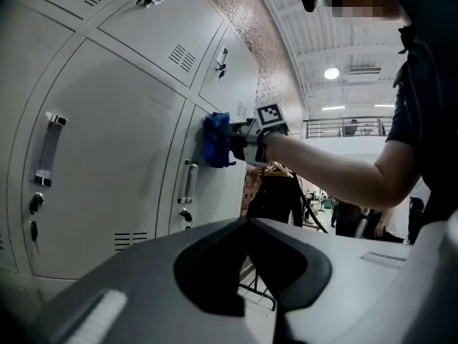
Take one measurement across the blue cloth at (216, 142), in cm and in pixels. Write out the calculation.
True span ≈ 14.8 cm
Edge pixels: (213, 113), (219, 167)
Apparent span = √((219 − 213)² + (167 − 113)²) = 54 px
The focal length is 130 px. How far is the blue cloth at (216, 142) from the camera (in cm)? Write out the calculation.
Depth = focal length × true span / apparent span = 130 × 14.8 / 54 = 35.6 cm
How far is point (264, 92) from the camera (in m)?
1.785
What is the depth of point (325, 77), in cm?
384.0
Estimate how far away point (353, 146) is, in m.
3.721
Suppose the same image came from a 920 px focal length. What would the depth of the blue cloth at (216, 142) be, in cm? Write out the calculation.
Depth = focal length × true span / apparent span = 920 × 14.8 / 54 = 252.1 cm
